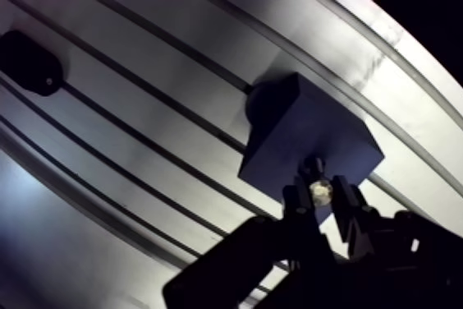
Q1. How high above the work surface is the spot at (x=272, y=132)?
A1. approx. 7.0 cm

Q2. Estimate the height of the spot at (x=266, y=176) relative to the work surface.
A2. approx. 7.0 cm

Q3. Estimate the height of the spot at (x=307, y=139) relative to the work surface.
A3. approx. 7.0 cm

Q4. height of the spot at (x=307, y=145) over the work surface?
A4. approx. 7.0 cm

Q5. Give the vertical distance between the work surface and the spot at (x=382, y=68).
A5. approx. 0.0 cm

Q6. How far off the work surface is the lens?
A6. approx. 26.1 cm

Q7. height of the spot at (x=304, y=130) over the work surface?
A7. approx. 7.0 cm

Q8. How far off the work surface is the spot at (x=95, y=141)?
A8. approx. 0.0 cm

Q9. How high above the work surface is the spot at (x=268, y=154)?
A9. approx. 7.0 cm

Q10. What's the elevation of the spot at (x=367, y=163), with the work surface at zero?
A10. approx. 6.9 cm

